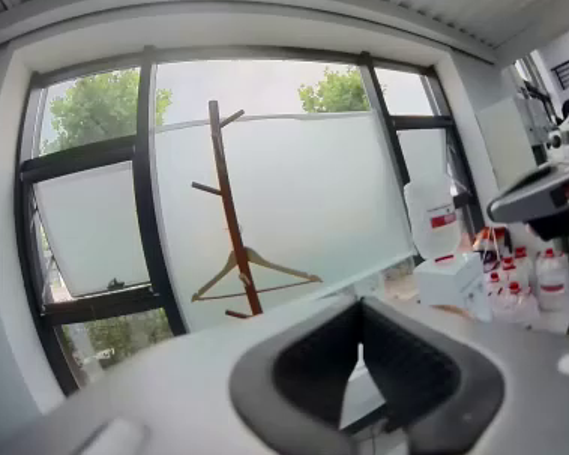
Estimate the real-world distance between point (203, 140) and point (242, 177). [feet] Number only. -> 1.1
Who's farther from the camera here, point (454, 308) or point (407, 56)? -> point (407, 56)
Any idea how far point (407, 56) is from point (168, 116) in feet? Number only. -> 6.9
